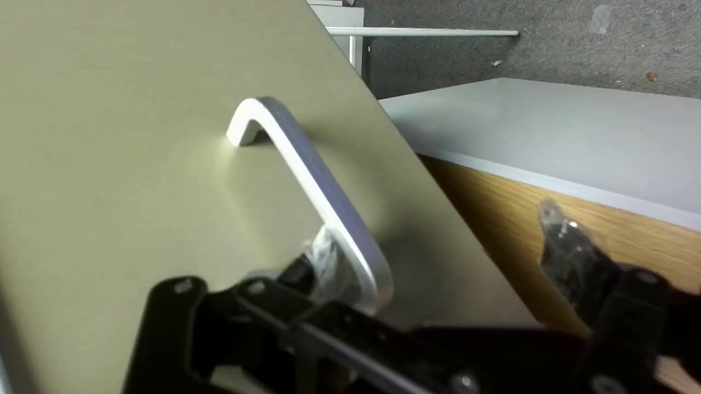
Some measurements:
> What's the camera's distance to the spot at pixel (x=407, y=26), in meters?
About 1.455 m
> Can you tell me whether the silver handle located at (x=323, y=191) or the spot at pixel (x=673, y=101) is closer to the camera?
The silver handle located at (x=323, y=191)
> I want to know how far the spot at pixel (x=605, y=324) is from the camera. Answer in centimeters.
About 8.9 cm
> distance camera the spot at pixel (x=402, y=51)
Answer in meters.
About 1.492 m
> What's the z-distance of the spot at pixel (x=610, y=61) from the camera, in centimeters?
About 108.1 cm
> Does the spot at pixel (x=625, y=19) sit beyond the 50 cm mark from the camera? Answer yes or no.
Yes
